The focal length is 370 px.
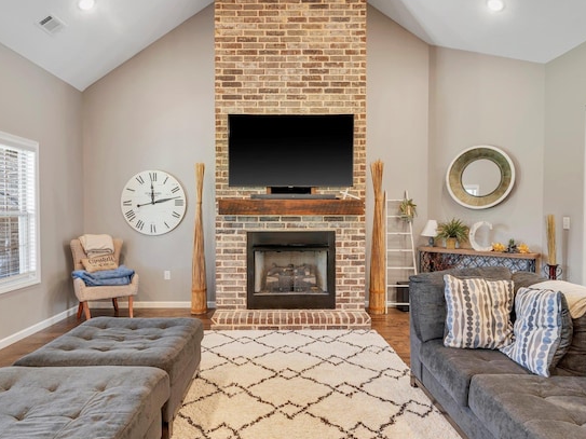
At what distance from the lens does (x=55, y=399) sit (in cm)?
147

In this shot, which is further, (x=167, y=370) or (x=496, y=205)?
(x=496, y=205)

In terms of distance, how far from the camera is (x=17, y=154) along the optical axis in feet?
11.9

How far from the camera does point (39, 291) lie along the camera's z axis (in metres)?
3.84

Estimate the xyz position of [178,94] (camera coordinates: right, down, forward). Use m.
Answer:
(-1.48, -1.62, 4.72)

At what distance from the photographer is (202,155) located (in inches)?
186

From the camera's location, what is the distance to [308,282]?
13.8 feet

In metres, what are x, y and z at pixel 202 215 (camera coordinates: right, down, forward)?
(-1.15, -0.06, 4.63)

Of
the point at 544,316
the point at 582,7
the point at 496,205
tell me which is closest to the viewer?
the point at 544,316

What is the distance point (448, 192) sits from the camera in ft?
15.5

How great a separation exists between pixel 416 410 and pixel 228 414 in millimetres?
1123

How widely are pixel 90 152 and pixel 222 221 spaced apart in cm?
212

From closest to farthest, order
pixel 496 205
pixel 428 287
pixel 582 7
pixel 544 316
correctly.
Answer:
1. pixel 544 316
2. pixel 428 287
3. pixel 582 7
4. pixel 496 205

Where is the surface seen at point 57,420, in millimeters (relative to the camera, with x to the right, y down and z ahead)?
(-854, 729, 1316)

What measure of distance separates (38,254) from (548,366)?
4443 mm

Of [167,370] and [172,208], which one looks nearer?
[167,370]

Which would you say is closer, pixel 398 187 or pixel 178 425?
pixel 178 425

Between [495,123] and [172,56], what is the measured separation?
4.17 m

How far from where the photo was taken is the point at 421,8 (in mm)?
4132

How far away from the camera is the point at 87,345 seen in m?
2.13

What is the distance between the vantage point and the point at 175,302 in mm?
4719

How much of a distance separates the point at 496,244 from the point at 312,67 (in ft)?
9.60

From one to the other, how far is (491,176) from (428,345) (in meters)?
3.14
